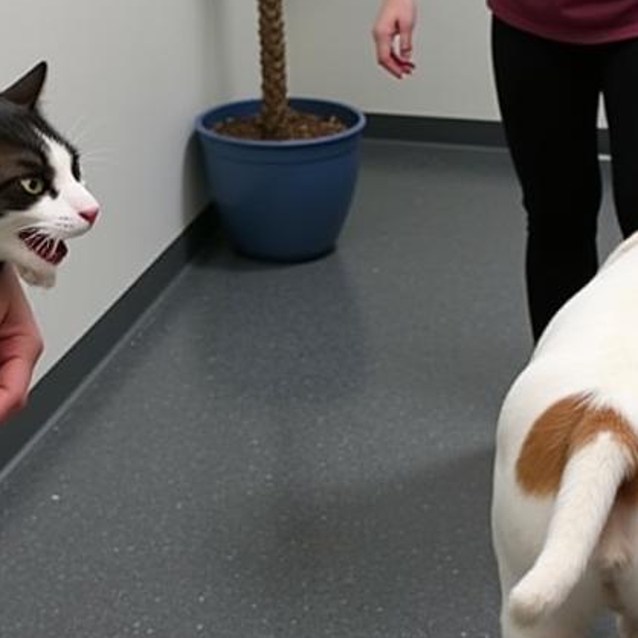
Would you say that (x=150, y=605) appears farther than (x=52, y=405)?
No

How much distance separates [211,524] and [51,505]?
304 millimetres

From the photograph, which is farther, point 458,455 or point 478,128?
point 478,128

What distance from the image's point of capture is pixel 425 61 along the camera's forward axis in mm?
4315

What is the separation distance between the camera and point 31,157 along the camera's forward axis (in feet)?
3.97

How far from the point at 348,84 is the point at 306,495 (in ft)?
6.90

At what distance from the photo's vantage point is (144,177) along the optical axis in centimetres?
327

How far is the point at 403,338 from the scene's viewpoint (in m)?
3.19

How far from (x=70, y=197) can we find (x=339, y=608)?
1203 mm

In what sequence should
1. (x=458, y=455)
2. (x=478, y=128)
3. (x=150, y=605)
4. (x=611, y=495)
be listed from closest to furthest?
(x=611, y=495), (x=150, y=605), (x=458, y=455), (x=478, y=128)

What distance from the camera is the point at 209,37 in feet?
12.0

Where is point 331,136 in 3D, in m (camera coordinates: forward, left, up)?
(3.44, -0.03, 0.45)

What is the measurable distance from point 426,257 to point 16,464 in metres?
1.36

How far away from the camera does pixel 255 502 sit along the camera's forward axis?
2560 millimetres

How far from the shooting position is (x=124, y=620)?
2.24 m

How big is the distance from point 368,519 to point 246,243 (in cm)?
124

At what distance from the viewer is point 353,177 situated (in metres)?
3.59

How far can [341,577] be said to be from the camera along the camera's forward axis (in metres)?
2.35

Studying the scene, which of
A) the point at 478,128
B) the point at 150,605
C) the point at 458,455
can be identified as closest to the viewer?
the point at 150,605

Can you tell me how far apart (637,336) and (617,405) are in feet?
0.47

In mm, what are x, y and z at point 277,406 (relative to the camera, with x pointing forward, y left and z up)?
(2902, 90, -179)

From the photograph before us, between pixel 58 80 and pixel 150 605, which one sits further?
pixel 58 80

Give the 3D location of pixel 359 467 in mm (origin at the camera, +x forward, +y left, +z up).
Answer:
(2676, -72, -277)
